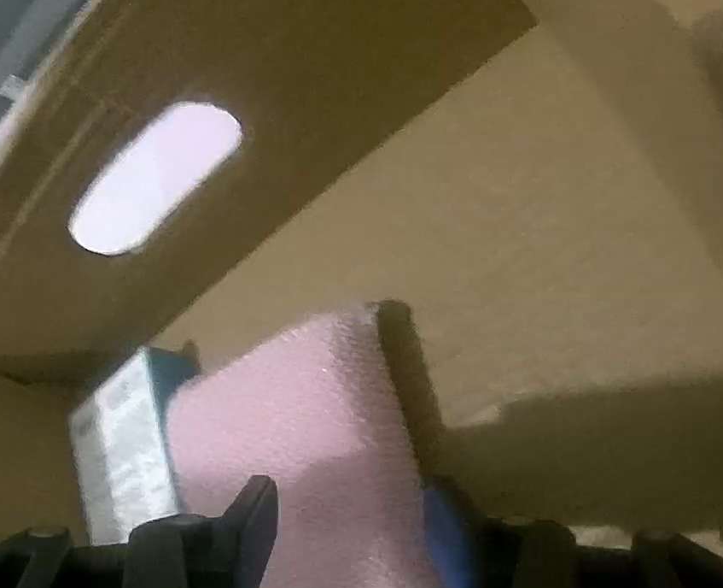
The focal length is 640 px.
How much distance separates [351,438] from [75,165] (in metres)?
0.12

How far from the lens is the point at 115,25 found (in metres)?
0.15

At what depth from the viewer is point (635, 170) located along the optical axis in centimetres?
15.8

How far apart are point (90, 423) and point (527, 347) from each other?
0.18m

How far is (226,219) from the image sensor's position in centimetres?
22.0

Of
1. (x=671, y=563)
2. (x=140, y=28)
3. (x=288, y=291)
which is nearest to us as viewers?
(x=671, y=563)

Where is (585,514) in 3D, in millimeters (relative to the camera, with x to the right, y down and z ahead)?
(58, 55, 148)

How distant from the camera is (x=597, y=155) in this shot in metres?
0.17

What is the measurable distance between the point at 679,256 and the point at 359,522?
0.340 feet

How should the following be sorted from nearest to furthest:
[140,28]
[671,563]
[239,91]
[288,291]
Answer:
1. [671,563]
2. [140,28]
3. [239,91]
4. [288,291]

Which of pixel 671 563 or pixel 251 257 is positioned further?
pixel 251 257

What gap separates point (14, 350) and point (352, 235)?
6.00 inches

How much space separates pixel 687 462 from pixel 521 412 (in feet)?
0.15

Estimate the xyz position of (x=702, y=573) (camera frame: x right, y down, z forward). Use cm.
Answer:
(4.6, 3.6, 7.0)

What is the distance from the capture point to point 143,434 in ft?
0.74

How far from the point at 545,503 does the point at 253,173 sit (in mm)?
136

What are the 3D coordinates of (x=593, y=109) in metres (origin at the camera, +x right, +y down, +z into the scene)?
(0.066, -0.054, 0.168)

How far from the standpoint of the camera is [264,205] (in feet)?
0.72

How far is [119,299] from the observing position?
23.8 cm

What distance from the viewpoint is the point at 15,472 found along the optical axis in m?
0.23

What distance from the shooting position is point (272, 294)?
226 mm

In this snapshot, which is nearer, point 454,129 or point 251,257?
point 454,129
